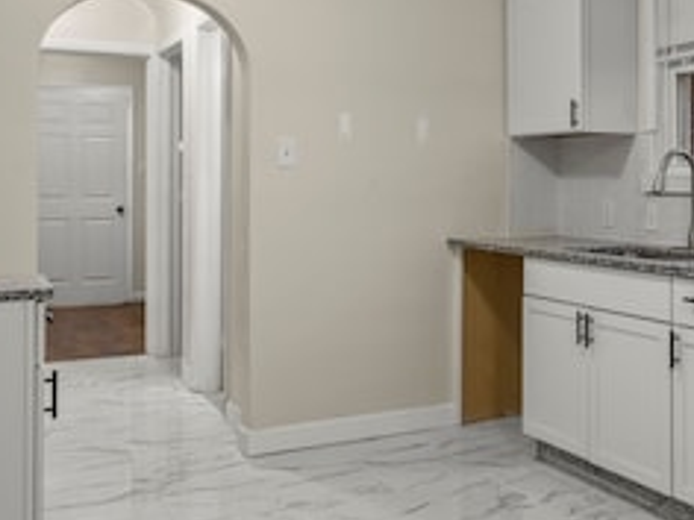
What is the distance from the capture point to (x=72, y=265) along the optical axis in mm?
8988

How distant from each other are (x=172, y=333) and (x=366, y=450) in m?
2.69

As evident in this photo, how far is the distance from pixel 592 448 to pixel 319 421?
1.30 meters

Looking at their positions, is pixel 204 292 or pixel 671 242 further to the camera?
pixel 204 292

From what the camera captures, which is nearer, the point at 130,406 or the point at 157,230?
the point at 130,406

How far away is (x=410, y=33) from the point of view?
4.33m

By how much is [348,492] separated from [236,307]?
1.11 m

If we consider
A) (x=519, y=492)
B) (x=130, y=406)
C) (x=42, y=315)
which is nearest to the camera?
(x=42, y=315)

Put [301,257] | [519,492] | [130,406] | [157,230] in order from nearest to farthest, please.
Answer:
[519,492] → [301,257] → [130,406] → [157,230]

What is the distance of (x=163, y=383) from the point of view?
5.74 metres

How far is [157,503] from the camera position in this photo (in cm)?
359

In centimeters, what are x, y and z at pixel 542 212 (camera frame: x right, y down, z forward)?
(98, -23, 464)

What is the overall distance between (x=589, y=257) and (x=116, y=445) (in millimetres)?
2289

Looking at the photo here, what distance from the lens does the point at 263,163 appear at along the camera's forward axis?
411cm

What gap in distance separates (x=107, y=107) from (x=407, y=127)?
529 cm

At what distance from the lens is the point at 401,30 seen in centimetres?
431

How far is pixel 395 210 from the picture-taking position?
436cm

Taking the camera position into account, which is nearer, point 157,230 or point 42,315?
point 42,315

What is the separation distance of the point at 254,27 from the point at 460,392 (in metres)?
1.89

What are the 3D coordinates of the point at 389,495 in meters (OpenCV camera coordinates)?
(0.17, 0.85, 3.55)

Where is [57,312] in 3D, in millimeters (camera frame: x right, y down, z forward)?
(-2427, 430, 8630)

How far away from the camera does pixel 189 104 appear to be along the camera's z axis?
5594mm

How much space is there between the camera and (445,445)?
13.8ft
